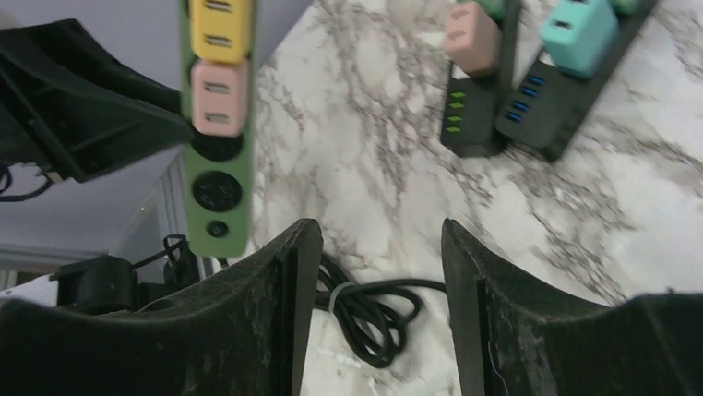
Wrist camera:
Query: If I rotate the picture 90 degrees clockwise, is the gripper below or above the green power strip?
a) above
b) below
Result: b
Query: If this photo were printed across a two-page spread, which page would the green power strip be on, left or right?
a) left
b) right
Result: a
